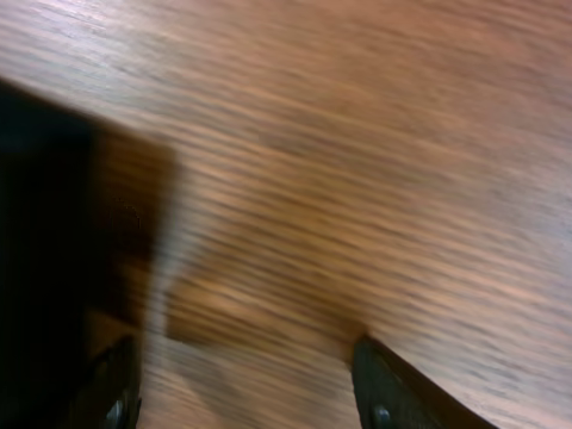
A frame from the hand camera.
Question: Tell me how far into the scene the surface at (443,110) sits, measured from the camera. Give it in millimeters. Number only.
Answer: 82

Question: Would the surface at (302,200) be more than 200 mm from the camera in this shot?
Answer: No.

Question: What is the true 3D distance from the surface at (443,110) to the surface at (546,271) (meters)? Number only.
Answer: 0.043

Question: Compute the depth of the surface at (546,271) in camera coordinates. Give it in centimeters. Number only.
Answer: 8.9

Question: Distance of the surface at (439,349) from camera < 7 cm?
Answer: No.

